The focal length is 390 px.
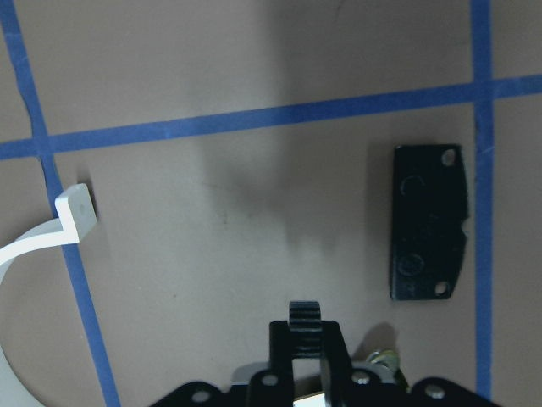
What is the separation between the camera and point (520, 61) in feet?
0.66

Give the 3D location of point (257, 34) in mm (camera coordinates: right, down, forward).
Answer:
(-8, -87, 201)

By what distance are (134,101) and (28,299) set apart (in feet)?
0.46

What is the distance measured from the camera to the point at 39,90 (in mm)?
210

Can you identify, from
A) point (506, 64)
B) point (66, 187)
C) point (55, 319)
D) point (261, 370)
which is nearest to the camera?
point (261, 370)

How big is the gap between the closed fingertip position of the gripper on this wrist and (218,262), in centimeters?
8.8

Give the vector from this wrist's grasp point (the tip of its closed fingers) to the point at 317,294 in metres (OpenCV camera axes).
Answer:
(0.014, -0.004, 0.075)

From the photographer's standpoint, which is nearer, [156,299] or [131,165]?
[131,165]

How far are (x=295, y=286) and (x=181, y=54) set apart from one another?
0.14 m

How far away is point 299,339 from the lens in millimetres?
148

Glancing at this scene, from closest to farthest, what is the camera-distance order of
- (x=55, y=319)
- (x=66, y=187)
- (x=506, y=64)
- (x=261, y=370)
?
(x=261, y=370) < (x=506, y=64) < (x=66, y=187) < (x=55, y=319)

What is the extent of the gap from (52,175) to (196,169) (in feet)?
0.27

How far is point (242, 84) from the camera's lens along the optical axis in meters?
0.21

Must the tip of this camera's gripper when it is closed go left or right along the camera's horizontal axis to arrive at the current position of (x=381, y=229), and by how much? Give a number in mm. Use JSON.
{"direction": "right", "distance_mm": 49}

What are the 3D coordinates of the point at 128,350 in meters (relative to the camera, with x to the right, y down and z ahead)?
(-0.091, 0.092, 0.248)

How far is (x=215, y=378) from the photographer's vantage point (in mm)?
252

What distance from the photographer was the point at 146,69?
0.21 meters

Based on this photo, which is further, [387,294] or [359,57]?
[387,294]

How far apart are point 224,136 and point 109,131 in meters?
0.06

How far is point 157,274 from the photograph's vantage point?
23.5 centimetres

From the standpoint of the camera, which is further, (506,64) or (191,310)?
(191,310)

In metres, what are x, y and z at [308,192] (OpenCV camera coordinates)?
(0.020, -0.007, 0.220)

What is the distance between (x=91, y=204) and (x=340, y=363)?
166 millimetres

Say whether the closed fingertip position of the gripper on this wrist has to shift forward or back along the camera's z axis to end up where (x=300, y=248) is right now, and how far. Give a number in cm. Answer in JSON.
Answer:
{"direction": "forward", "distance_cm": 6.8}

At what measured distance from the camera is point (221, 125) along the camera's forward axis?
21.2 cm

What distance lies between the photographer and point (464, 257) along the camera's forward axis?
218mm

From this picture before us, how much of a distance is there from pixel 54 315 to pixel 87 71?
14.8 cm
